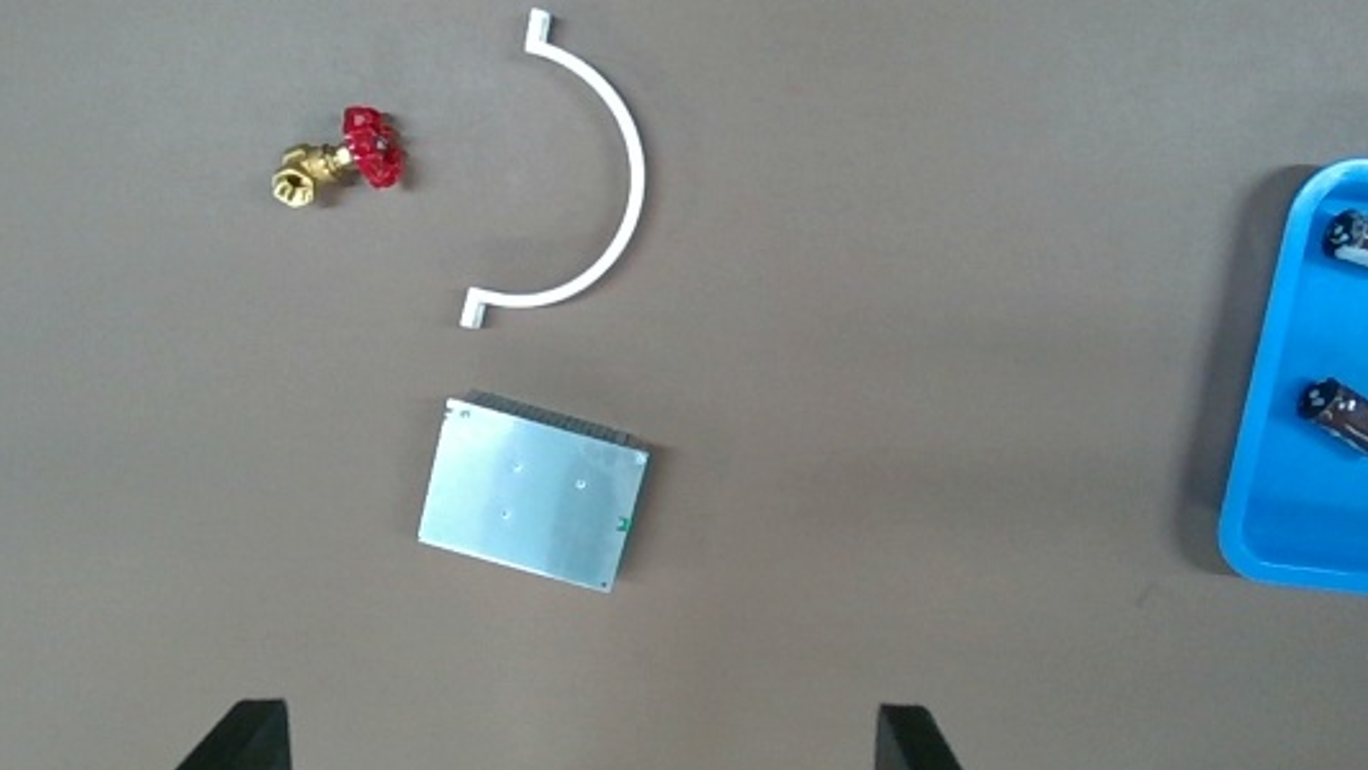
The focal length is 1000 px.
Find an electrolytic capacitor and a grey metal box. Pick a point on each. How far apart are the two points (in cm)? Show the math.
Electrolytic capacitor: pixel (1330, 404), depth ≈ 59.8 cm
Grey metal box: pixel (537, 486), depth ≈ 63.2 cm
Gap across the image ≈ 48.7 cm
Depth gap = 63.2 - 59.8 = 3.4 cm
Total distance = sqrt(gap across the image^2 + depth gap^2) = sqrt(48.7^2 + 3.4^2) = 48.8 cm
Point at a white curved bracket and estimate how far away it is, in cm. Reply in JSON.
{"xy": [537, 39], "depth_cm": 59.5}
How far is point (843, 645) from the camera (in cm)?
67.9
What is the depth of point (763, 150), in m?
0.618
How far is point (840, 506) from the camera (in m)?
0.660
